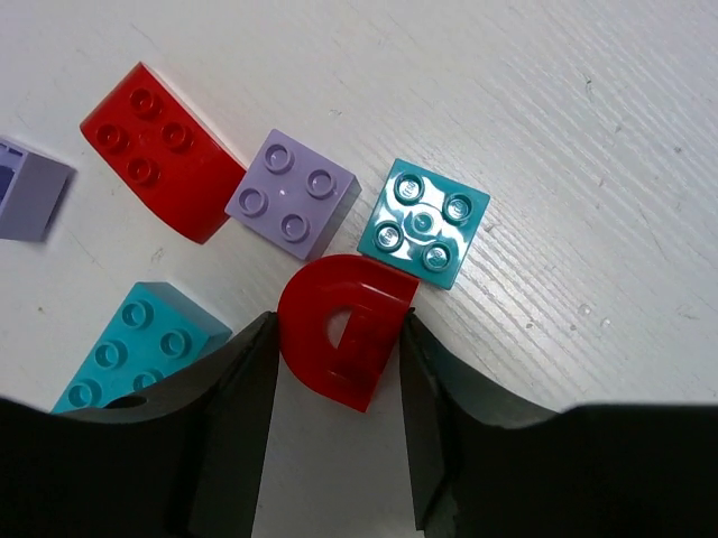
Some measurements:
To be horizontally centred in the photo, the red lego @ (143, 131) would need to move right.
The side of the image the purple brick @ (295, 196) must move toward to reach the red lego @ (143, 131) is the left.
